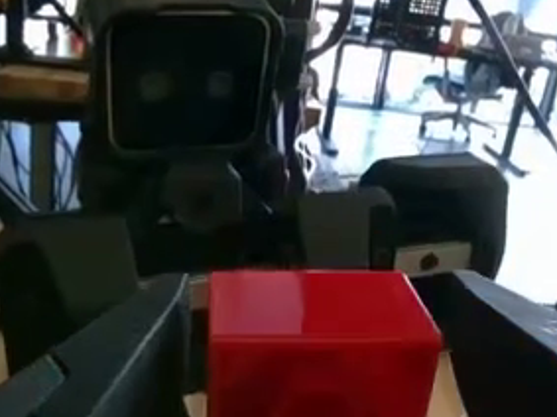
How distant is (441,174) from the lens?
7.43 inches

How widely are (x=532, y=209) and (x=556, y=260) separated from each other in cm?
64.6

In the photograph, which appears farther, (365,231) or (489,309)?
(365,231)

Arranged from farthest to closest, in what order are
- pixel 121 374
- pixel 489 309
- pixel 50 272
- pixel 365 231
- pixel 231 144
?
pixel 231 144, pixel 365 231, pixel 50 272, pixel 489 309, pixel 121 374

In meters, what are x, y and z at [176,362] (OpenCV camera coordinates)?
(-0.014, 0.021, 0.087)

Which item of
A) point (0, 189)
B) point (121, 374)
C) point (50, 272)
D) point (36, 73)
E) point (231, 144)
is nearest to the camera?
point (121, 374)

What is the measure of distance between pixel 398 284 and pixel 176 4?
0.321 ft

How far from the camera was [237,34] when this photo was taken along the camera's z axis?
6.63 inches

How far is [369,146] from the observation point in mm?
4092

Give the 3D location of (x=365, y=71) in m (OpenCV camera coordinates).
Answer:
(0.572, -0.907, 4.234)

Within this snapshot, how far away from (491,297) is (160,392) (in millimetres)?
50

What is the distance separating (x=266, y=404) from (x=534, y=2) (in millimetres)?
4917

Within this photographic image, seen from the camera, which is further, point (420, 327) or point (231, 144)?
point (231, 144)

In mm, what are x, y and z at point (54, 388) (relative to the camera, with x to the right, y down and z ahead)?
(-23, 19, 66)

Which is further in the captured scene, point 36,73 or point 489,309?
point 36,73

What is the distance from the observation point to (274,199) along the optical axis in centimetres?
18.8

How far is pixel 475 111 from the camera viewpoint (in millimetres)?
4374

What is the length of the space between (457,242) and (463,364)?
9.7 cm

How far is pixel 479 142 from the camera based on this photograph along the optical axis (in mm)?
4331

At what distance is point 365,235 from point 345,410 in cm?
7.5

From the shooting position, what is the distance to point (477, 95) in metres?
4.296

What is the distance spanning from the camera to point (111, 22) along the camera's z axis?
158 mm

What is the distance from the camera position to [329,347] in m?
0.085
